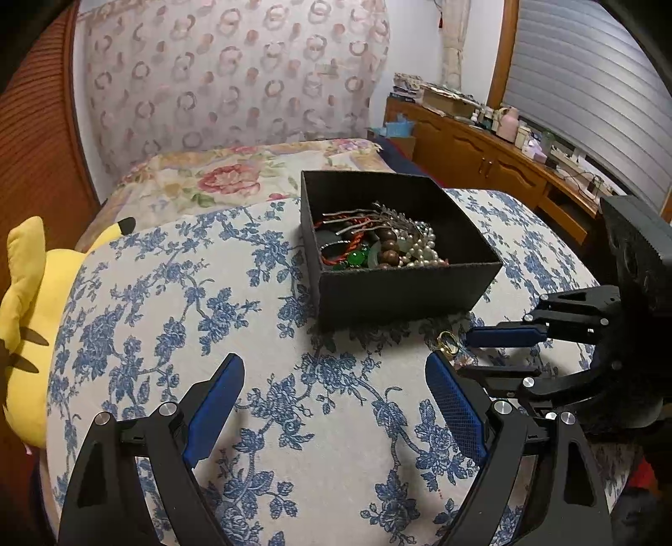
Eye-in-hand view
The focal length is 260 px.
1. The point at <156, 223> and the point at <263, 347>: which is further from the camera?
point at <156, 223>
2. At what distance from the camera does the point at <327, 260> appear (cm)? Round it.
20
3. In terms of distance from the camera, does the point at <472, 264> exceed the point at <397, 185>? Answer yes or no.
no
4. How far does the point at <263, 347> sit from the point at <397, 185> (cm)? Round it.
19
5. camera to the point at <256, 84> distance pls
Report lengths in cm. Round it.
136
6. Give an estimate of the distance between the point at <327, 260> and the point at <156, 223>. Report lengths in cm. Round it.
73
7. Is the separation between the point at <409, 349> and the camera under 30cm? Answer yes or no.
yes
